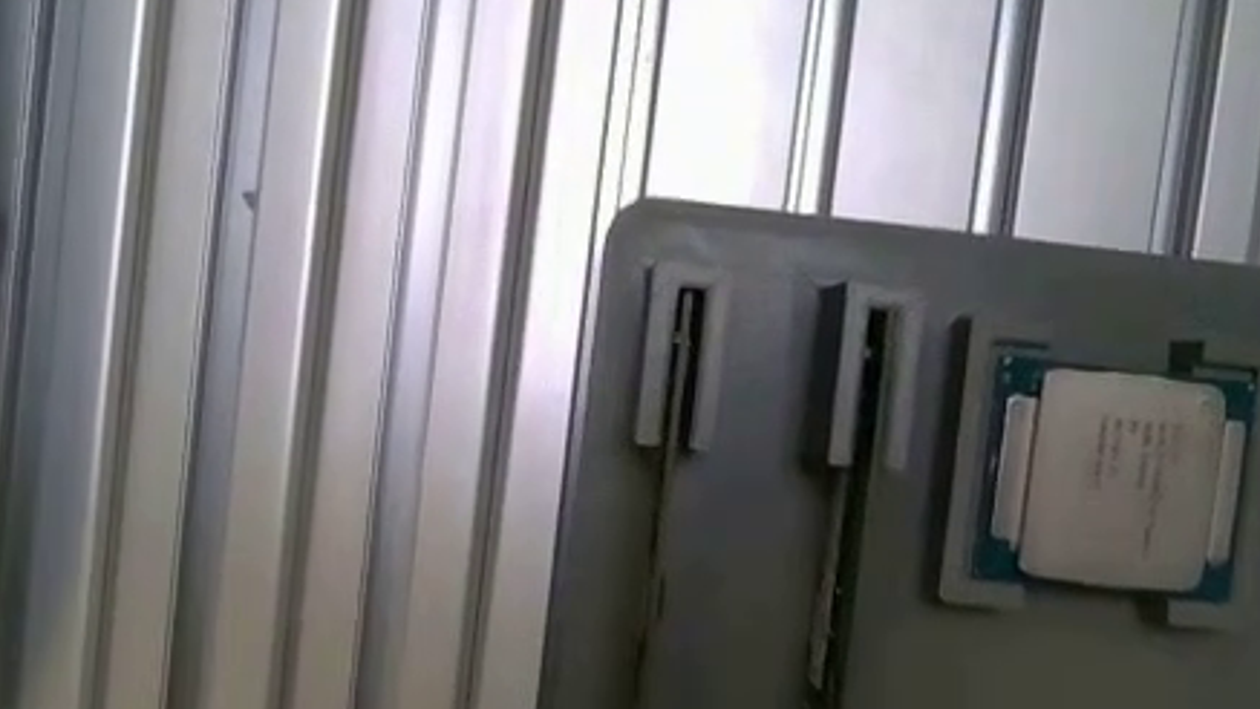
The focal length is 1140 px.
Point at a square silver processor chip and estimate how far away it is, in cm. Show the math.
Pixel: (1123, 465)
Edge pixels: (1110, 587), (1133, 375)
Size in the image = √((1133 - 1110)² + (587 - 375)²) = 213 px
Actual size ≈ 4.2 cm
Distance = focal length · actual size / size in the image = 1140 · 4.2 / 213 = 22.5 cm
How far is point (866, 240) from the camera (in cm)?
23.5
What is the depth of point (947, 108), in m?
0.24
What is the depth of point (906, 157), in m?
0.24
